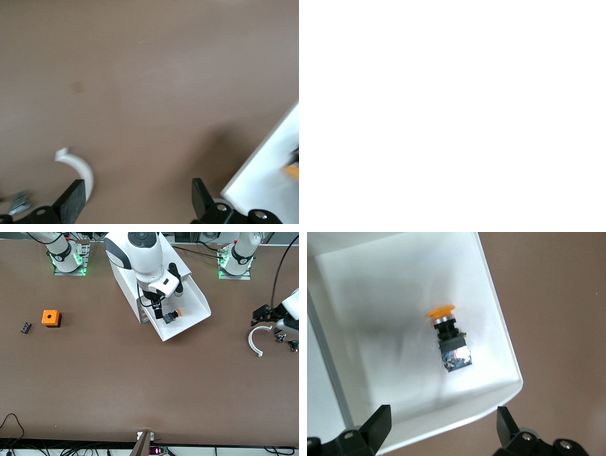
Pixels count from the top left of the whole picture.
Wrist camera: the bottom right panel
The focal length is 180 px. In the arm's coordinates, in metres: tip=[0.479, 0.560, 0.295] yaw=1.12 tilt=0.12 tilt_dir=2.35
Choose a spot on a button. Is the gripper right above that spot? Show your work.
Button: at (449, 340)
Going straight down, the gripper lands at: (447, 386)
Gap right in the picture ≈ 0.004 m
Gap up in the picture ≈ 0.064 m
Picture right, in the arm's axes = (cos(yaw), sin(yaw)) = (cos(1.12), sin(1.12)) = (0.436, 0.900)
Picture up, in the arm's axes = (-sin(yaw), cos(yaw)) = (-0.900, 0.436)
Move = gap right × picture right + gap up × picture up = 0.004 × (0.436, 0.900) + 0.064 × (-0.900, 0.436) = (-0.056, 0.032) m
Goal = tip + move = (0.479, 0.560) + (-0.056, 0.032) = (0.423, 0.592) m
Length of the move = √((-0.056)² + 0.032²) = 0.064 m
Lined up (within 0.02 m)? 0.064 ≥ 0.02, so no
